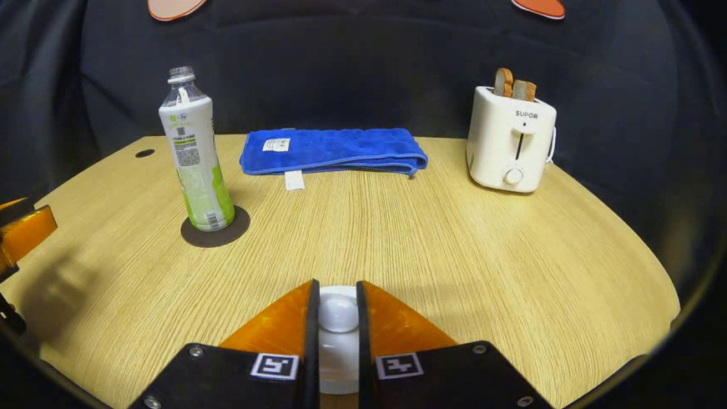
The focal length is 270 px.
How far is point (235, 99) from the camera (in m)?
0.627
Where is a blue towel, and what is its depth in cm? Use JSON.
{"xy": [378, 148], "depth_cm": 52.0}
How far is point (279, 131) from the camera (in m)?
0.614
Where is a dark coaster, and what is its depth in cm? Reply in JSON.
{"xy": [208, 239], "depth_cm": 29.0}
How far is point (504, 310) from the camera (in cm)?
18.3
